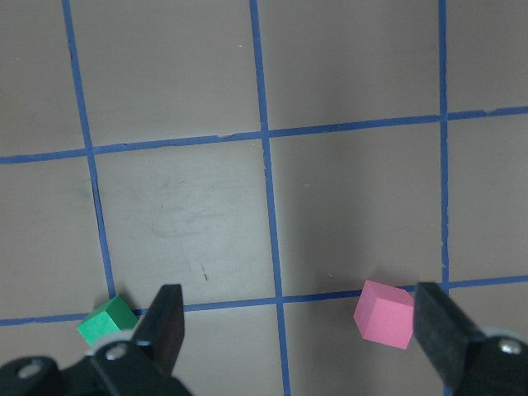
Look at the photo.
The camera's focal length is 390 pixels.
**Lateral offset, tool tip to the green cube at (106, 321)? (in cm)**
Left: 24 centimetres.

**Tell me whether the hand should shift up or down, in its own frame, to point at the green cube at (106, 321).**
Down.

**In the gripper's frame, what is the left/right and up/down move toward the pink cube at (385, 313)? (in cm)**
Right: 13 centimetres, then down: 18 centimetres.

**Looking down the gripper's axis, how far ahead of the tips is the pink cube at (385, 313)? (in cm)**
31 centimetres.

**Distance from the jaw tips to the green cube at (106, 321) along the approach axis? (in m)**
0.31 metres.

